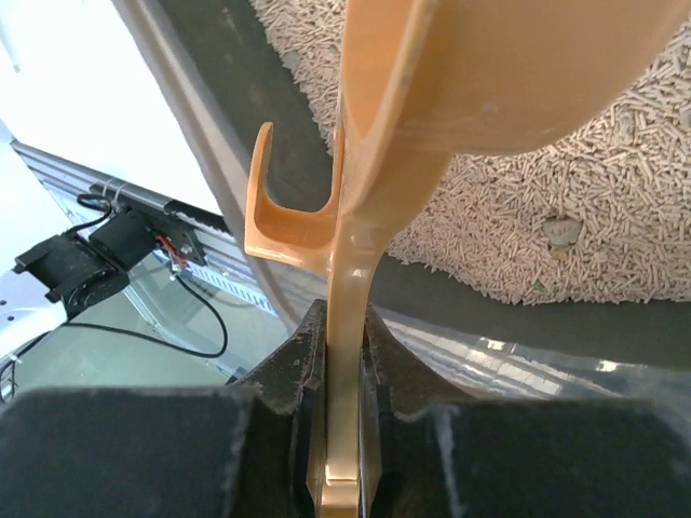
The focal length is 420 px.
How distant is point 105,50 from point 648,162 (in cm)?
39.0

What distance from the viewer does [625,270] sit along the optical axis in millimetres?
190

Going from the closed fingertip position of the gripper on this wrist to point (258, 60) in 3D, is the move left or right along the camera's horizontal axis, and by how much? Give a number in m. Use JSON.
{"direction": "left", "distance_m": 0.045}

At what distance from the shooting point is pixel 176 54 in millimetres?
180

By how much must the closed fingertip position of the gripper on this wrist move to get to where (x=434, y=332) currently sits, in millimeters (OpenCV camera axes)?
(51, 26, 95)

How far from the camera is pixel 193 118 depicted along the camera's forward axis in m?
0.186

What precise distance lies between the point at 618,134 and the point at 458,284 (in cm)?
12.0

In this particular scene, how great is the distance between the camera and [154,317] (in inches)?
38.13

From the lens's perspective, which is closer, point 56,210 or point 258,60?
point 258,60

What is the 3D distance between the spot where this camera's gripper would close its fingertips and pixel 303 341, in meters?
0.042

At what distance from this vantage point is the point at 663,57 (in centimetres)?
13.7

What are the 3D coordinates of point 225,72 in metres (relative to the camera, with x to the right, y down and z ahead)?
(-0.061, -0.091, 0.206)

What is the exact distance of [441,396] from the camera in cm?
7.8

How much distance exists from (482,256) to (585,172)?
0.231 ft

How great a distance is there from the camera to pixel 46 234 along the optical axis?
0.752m

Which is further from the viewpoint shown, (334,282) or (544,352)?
(544,352)

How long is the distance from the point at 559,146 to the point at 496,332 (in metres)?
0.098

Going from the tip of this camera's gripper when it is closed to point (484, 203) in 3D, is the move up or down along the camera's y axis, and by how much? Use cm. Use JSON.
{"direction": "up", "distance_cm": 4.6}

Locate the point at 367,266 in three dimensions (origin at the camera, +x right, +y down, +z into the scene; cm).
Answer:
(0.4, 0.2, 9.5)

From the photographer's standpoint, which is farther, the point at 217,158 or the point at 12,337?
the point at 12,337

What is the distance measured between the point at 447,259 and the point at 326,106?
0.115 m

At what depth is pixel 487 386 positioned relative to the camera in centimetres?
23.7

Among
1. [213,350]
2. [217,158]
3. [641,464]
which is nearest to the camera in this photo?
[641,464]

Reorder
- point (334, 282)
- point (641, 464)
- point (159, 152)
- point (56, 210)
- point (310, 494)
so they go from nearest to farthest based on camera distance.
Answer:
point (641, 464) → point (310, 494) → point (334, 282) → point (159, 152) → point (56, 210)

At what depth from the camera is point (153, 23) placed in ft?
0.564

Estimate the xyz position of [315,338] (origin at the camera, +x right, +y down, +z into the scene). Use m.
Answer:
(-0.009, 0.021, 0.111)

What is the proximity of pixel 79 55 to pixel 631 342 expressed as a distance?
46.4 cm
